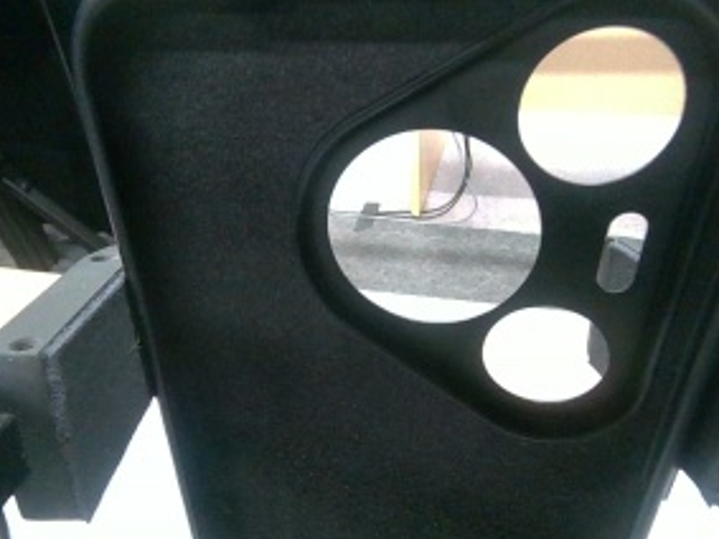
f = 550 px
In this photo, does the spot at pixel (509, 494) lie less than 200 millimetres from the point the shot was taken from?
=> Yes
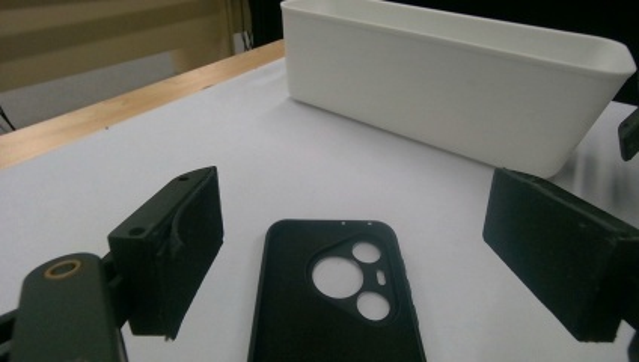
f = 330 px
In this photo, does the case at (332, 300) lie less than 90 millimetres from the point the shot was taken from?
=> No
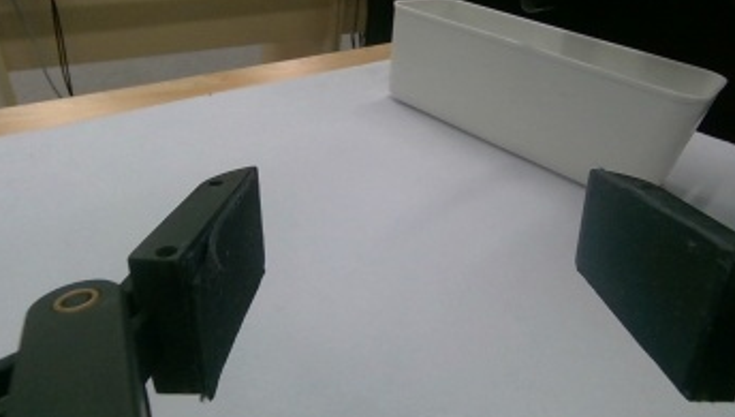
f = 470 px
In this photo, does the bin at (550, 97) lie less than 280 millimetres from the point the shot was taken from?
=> No
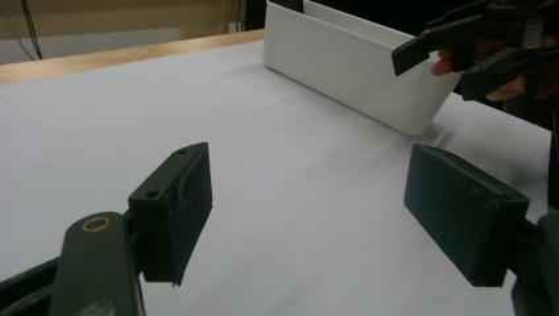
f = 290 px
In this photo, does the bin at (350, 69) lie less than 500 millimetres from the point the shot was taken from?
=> Yes
